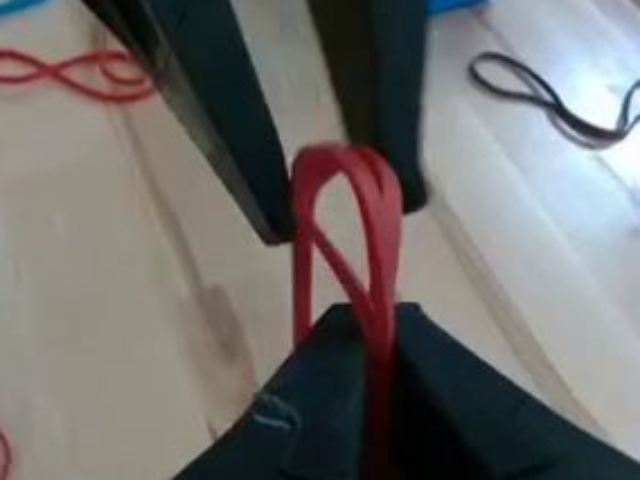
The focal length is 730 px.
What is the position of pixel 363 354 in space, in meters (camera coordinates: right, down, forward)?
(0.005, 0.014, 0.088)

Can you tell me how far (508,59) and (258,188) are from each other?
0.31 m

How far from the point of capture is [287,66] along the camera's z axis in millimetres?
357

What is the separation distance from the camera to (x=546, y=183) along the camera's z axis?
343 mm

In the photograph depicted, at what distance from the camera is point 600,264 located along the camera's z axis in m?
0.32

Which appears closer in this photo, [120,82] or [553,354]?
[553,354]

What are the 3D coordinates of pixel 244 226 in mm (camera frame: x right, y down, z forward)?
(-30, -6, 295)

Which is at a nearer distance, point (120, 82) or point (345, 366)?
point (345, 366)

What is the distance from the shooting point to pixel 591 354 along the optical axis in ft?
0.95

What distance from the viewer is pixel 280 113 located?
337mm

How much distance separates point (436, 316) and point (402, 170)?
0.555 ft

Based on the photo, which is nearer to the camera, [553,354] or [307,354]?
[307,354]

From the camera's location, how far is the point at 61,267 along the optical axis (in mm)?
268

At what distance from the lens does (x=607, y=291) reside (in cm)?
31.1

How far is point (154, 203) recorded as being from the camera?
0.29 metres

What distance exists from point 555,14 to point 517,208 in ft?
0.54

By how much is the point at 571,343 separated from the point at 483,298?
0.04 m
